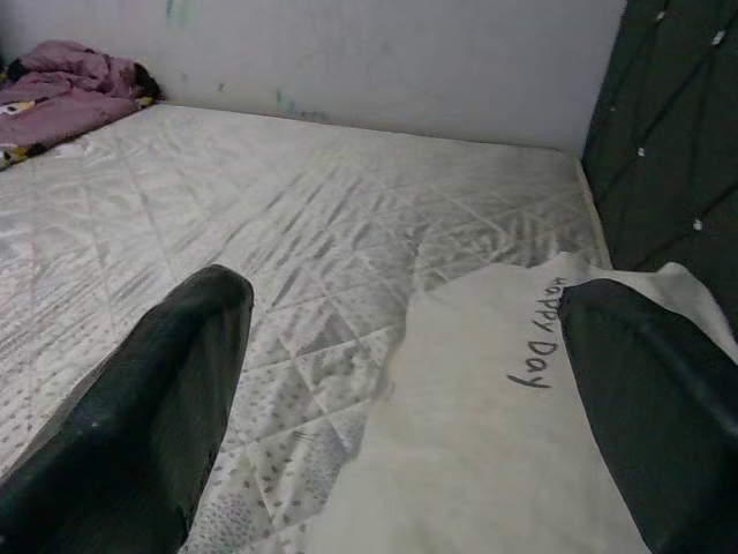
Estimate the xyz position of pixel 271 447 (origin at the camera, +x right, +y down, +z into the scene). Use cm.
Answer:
(-10.8, 19.0, 51.0)

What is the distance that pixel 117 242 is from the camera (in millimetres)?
819

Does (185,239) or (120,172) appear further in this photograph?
(120,172)

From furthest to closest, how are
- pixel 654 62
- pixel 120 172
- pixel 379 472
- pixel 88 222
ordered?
1. pixel 120 172
2. pixel 88 222
3. pixel 654 62
4. pixel 379 472

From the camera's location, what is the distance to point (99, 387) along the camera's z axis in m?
0.059

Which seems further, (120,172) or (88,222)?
(120,172)

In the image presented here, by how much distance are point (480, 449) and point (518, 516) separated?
53mm

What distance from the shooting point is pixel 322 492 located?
47.2cm

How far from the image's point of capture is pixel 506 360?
1.304 feet

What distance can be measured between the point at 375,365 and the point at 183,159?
78.6 centimetres

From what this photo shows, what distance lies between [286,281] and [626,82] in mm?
750

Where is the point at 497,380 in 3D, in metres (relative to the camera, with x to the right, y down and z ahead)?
(0.103, 0.088, 0.381)

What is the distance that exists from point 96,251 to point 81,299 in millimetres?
134

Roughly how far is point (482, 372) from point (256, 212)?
64.5 cm

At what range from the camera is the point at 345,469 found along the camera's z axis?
0.411 m

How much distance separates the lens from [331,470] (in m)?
0.491

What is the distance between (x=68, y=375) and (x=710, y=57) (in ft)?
2.891

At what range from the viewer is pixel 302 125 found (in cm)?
134.6

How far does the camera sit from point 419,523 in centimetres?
30.3

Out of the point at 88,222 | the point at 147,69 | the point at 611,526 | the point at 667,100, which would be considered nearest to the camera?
the point at 611,526

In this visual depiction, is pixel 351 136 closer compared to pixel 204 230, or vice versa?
pixel 204 230

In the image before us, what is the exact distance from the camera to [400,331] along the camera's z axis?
66.3 centimetres

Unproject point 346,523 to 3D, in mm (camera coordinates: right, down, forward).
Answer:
(-18, 183, 341)
